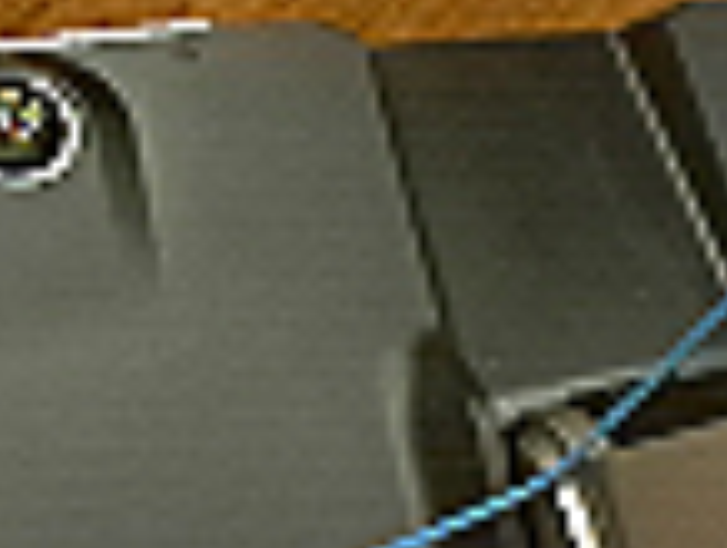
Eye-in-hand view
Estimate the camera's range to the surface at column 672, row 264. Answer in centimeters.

50.3 cm

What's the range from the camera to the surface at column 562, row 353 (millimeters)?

466 mm

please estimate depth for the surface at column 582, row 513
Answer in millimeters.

325 mm

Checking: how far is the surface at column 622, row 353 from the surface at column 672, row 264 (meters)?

0.070 m

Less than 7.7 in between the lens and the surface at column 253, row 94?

no

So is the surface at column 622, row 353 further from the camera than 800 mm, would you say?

no

